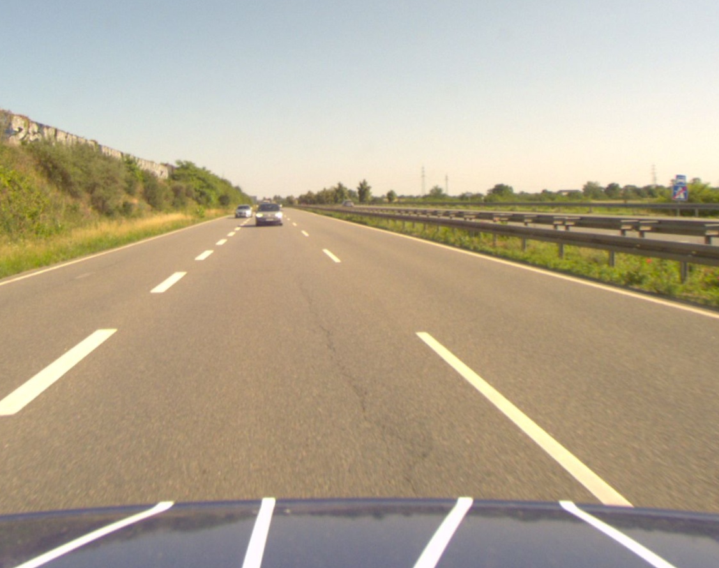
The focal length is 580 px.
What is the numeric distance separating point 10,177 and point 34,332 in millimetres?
19442

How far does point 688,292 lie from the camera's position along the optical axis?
970 centimetres

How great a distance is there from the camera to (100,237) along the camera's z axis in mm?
21897

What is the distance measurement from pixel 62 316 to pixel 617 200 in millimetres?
37183

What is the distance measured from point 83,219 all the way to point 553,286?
2655cm

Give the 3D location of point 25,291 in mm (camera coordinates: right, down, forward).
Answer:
(-6962, 201, 11242)

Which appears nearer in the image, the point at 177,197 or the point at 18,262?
the point at 18,262

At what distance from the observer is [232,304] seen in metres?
9.34

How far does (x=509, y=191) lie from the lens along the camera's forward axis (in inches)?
2580

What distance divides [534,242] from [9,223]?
18.6 meters

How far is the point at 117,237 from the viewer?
78.2 ft

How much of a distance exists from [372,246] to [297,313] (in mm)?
10619

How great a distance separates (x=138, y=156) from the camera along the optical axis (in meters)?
62.6

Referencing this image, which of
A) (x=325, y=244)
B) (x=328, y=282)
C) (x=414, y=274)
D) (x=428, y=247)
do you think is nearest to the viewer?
(x=328, y=282)

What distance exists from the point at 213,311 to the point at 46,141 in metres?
26.8

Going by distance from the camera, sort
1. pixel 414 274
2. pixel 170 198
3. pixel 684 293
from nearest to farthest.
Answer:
pixel 684 293
pixel 414 274
pixel 170 198

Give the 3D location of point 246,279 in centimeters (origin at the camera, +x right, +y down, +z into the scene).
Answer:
(-251, -10, 1238)

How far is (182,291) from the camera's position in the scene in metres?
11.0

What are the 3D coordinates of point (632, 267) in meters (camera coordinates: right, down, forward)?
(5.10, -0.40, 12.22)

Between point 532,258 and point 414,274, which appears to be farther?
point 532,258

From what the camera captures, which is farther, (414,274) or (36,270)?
(36,270)

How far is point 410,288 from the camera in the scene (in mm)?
10421

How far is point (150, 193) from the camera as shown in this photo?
50.6m
